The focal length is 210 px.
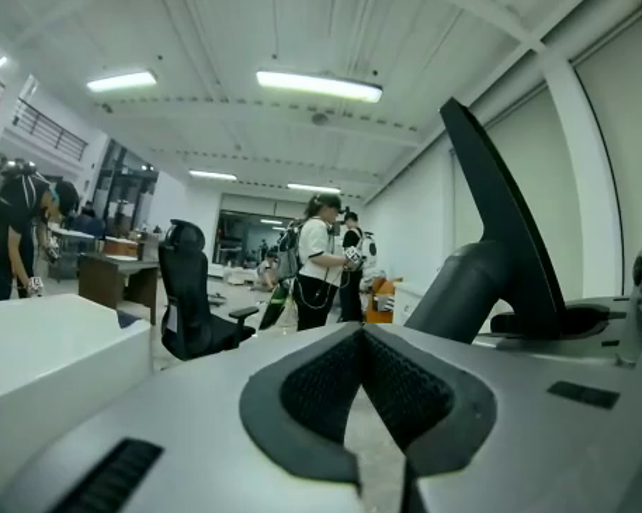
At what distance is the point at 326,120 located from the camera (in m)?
2.068

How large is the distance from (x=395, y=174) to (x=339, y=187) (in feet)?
4.836

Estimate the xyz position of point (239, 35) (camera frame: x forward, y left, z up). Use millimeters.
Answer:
(1297, 862, 1941)

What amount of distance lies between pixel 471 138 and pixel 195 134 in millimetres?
4528

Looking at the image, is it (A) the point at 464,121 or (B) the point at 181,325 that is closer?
(A) the point at 464,121

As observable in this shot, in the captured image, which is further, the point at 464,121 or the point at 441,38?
the point at 441,38

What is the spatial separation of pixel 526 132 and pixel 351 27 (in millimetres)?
1811

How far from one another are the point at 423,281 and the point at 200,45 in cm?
383.4

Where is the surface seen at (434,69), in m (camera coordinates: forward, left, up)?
(1.365, -1.051, 1.795)

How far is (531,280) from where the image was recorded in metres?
0.099

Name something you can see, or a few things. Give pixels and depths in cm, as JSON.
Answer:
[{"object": "nozzle", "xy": [503, 214], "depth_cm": 10.8}]

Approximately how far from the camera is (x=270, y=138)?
10.995 ft

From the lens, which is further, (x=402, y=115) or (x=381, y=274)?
(x=381, y=274)

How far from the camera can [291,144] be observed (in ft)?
11.388

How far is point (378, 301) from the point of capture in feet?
9.232

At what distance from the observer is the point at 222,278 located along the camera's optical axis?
5.678 meters

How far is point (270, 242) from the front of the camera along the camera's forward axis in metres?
5.119

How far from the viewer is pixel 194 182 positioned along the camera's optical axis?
4717 millimetres
